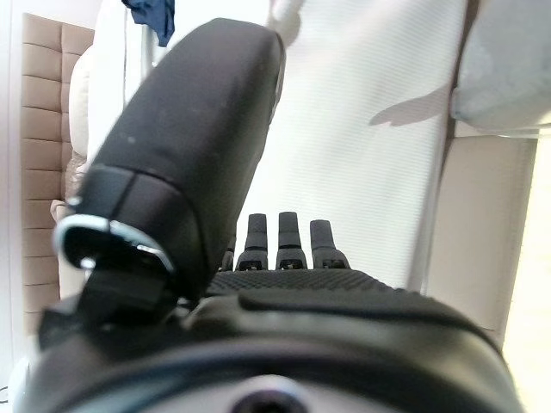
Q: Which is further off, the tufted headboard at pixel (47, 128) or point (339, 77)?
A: My answer is the tufted headboard at pixel (47, 128).
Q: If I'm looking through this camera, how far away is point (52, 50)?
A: It's about 1.92 metres away.
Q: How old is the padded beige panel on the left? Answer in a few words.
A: Can't tell from the photo.
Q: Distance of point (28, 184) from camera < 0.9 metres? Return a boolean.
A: False
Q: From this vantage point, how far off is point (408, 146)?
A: Looks like 0.30 metres.
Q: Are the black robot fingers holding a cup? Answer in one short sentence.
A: No, they aren't holding a cup.
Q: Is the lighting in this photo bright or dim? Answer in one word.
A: Bright
